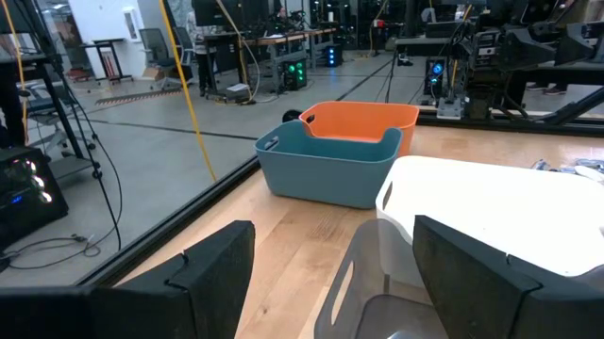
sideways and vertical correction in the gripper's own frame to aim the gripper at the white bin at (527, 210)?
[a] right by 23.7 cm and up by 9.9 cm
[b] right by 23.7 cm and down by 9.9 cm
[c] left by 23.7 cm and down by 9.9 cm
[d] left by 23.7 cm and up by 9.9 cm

[b] right by 23.7 cm and down by 9.9 cm

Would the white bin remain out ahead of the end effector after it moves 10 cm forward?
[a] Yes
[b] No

[a] Yes

